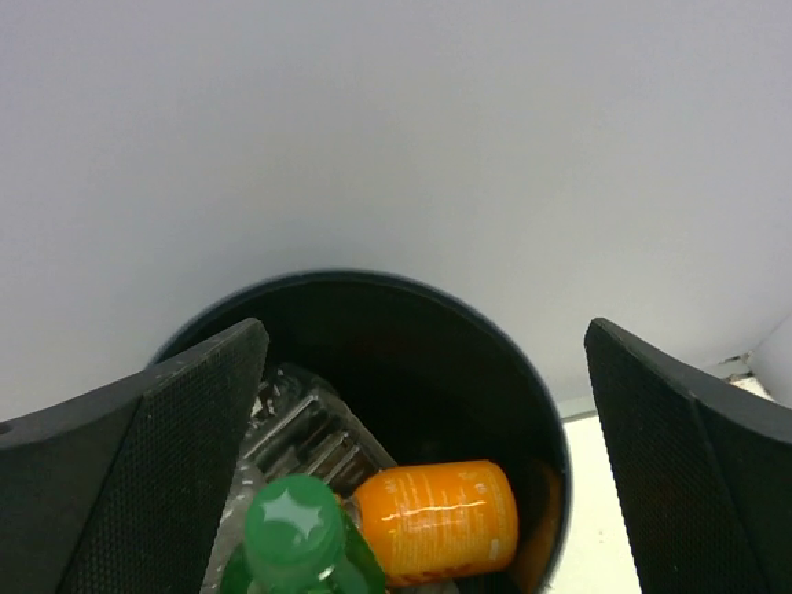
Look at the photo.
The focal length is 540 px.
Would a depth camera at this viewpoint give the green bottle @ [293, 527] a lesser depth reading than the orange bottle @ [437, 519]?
yes
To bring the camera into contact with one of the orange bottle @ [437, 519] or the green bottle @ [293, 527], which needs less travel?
the green bottle
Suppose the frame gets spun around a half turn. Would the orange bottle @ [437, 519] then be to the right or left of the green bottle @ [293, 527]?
left
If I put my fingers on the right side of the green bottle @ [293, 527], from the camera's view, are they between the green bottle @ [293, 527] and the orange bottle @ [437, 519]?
yes
